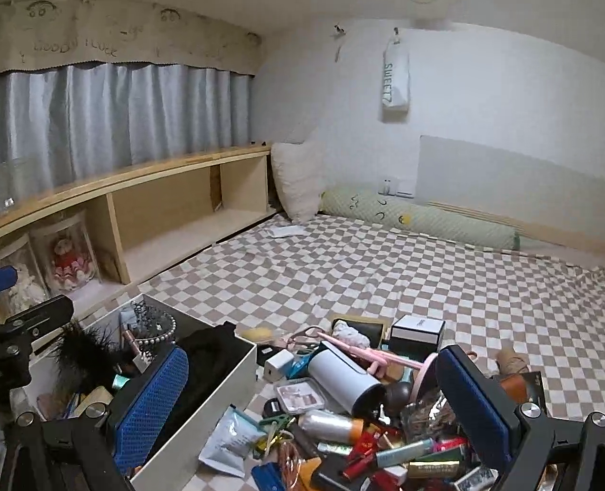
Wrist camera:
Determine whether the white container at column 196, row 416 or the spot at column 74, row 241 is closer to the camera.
white container at column 196, row 416
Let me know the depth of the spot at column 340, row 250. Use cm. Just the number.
99.1
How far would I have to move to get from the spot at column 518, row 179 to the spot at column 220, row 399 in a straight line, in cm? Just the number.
131.9
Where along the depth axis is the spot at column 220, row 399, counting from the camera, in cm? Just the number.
33.4
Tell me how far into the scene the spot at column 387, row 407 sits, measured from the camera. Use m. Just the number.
0.378
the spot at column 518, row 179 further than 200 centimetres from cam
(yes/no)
no
